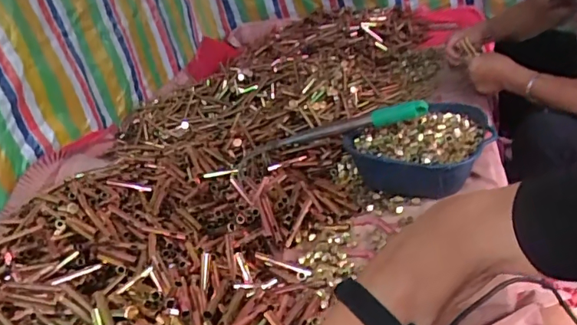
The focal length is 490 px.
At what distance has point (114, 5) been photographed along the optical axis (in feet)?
4.394

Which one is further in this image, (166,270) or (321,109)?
(321,109)

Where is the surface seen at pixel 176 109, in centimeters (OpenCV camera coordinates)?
(-31.5, -15.1, 137.8)

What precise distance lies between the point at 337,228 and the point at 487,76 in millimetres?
534

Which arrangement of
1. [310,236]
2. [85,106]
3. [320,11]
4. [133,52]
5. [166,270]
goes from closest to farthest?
1. [166,270]
2. [310,236]
3. [85,106]
4. [133,52]
5. [320,11]

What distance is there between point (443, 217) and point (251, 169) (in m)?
0.585

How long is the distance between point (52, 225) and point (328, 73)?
2.340 feet

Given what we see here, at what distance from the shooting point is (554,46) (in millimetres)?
1347

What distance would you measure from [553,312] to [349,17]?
4.460 feet

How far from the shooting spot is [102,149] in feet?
4.173

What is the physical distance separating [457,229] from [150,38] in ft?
4.536

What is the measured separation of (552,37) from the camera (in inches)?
53.05

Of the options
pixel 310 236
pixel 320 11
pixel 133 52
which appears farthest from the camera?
pixel 320 11

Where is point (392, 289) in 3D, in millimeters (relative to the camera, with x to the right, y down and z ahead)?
(81, 99, 379)

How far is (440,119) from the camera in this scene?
0.816 meters

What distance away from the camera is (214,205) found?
0.875 m

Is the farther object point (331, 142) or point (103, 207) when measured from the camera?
point (331, 142)

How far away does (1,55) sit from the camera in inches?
40.57

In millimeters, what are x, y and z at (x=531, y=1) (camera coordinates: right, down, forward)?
(605, -402, 1214)

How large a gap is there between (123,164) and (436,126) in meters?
0.626

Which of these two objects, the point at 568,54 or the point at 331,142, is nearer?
the point at 331,142

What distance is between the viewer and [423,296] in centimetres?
37.7

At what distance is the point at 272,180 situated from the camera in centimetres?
83.9
